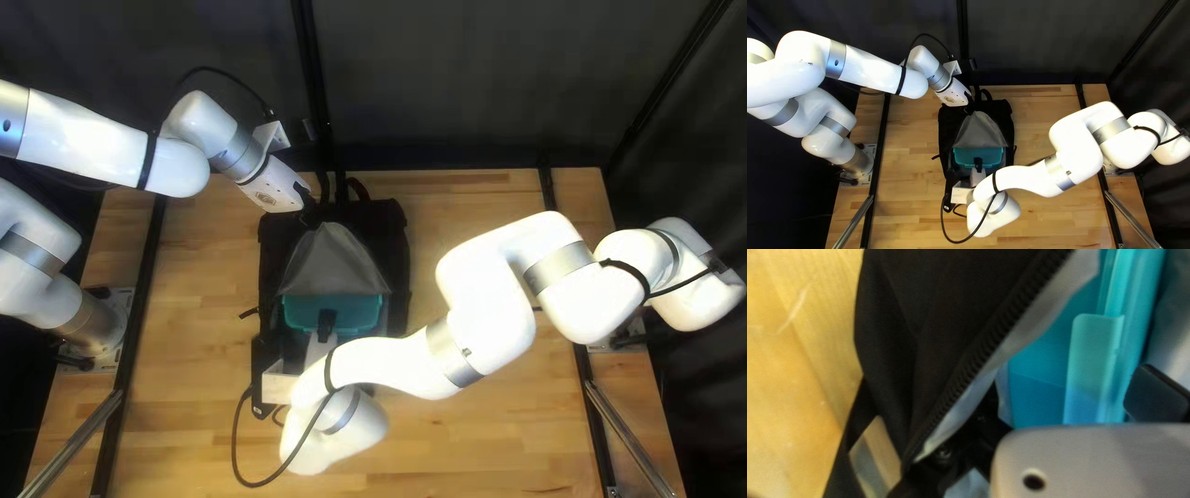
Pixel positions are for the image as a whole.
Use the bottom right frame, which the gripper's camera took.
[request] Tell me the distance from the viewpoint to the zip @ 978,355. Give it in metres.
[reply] 0.073 m
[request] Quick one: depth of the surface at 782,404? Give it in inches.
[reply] 4.1 in
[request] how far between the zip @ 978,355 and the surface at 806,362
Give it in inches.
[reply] 3.3 in
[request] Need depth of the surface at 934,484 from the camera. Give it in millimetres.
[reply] 85 mm
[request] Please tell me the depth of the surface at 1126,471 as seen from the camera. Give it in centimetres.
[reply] 6.5 cm
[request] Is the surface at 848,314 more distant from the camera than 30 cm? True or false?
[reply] false
